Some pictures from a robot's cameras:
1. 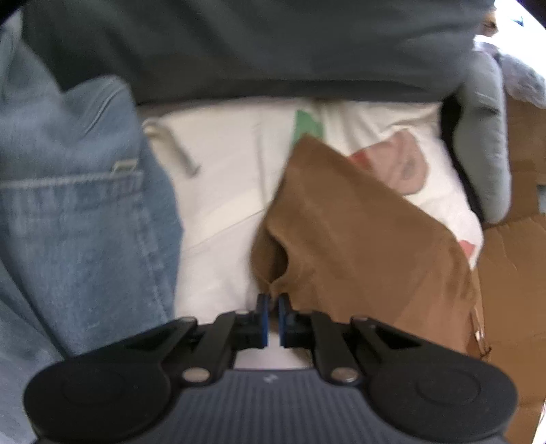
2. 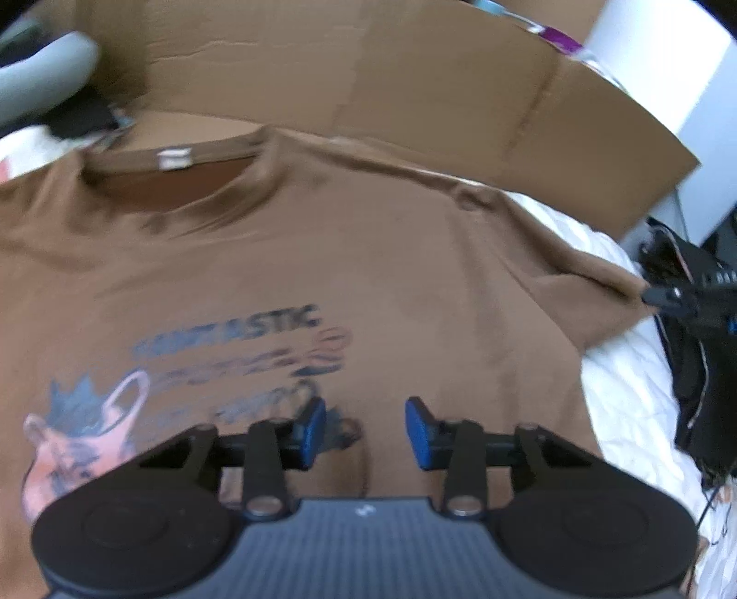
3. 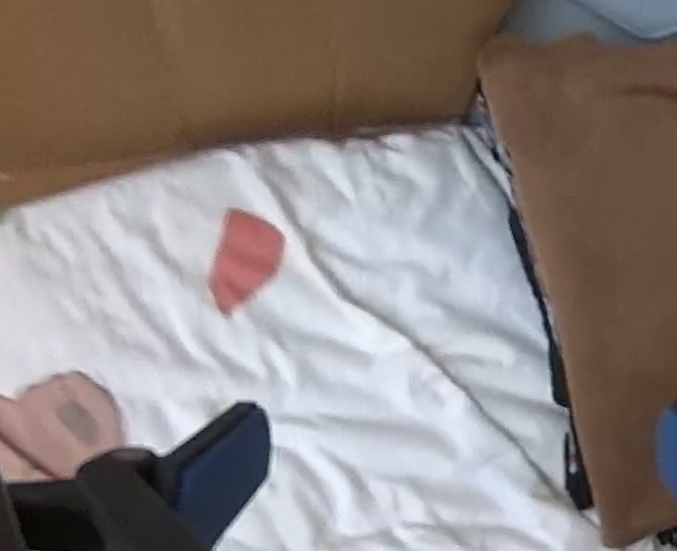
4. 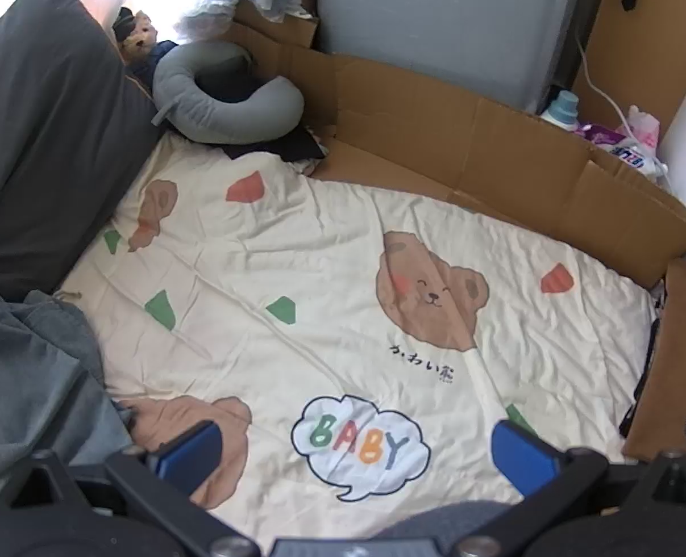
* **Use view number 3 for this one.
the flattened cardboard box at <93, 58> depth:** 17.3 inches.
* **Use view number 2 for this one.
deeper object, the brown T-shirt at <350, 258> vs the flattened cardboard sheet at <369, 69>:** The flattened cardboard sheet.
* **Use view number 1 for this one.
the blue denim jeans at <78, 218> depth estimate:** 2.6 inches.
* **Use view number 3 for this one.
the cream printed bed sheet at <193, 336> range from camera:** 18.4 inches.
